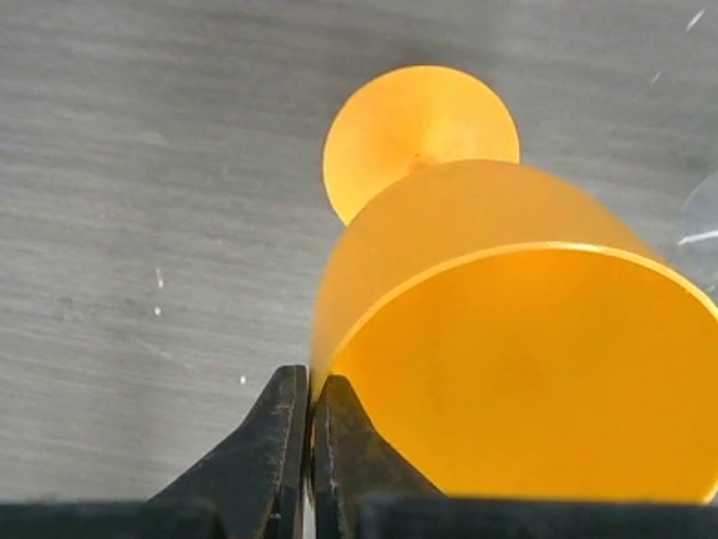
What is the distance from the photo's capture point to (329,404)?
0.118 m

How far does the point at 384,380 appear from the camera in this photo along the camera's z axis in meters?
0.173

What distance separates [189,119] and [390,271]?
0.779 ft

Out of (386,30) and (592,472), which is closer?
(592,472)

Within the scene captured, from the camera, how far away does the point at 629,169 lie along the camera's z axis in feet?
1.119

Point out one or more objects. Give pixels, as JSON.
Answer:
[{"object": "orange glass", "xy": [536, 342]}]

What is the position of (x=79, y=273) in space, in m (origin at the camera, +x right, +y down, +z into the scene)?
(-0.140, 0.002, 0.352)

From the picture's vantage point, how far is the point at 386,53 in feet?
1.077

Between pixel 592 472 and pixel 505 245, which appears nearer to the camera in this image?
pixel 505 245

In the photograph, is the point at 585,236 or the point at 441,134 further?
the point at 441,134

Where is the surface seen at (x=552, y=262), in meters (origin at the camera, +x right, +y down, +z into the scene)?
(0.046, -0.002, 0.175)

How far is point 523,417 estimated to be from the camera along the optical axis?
0.169 meters

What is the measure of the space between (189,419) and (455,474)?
23.9cm

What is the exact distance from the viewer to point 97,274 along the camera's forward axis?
1.156 ft

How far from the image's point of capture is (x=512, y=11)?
0.324 metres

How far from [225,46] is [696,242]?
9.42 inches

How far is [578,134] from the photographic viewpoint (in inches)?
13.28

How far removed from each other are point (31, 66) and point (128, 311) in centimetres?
12.5
